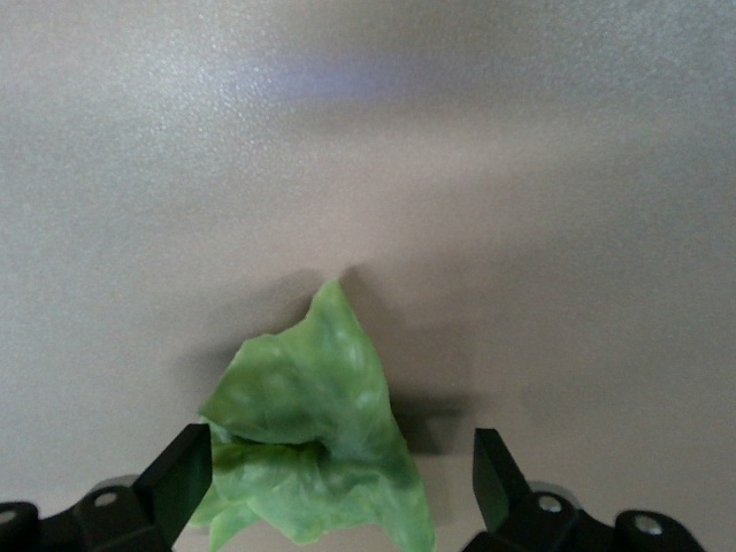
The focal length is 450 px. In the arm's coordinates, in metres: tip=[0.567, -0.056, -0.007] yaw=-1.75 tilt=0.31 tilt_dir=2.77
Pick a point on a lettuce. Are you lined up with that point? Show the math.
Lettuce: at (312, 449)
Where the gripper would land: (343, 449)
Error right in the picture: about -0.009 m
Error up in the picture: about 0.012 m
Picture right, in the arm's axes = (cos(yaw), sin(yaw)) = (cos(-1.75), sin(-1.75)) = (-0.178, -0.984)
Picture up, in the arm's axes = (-sin(yaw), cos(yaw)) = (0.984, -0.178)
Move = error right * picture right + error up * picture up = -0.009 * (-0.178, -0.984) + 0.012 * (0.984, -0.178) = (0.013, 0.007) m
Goal = tip + move = (0.567, -0.056) + (0.013, 0.007) = (0.580, -0.049) m
Distance to move = sqrt(0.013^2 + 0.007^2) = 0.015 m
Lined up (within 0.02 m)? 0.015 < 0.02, so yes
